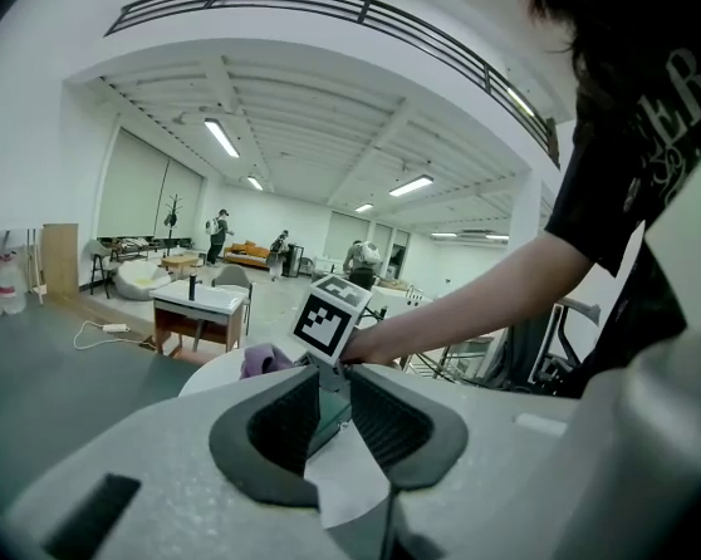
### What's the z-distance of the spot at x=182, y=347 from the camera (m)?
About 1.322 meters from the camera.

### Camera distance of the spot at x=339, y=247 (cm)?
That's 500.8 centimeters.

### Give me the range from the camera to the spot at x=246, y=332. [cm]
Somewhere near 211.6 centimeters.

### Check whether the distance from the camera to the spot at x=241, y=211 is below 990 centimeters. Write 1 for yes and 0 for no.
1

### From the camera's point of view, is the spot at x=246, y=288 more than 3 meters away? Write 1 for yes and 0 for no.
0

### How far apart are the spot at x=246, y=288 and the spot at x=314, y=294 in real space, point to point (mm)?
Just about 2400 millimeters.

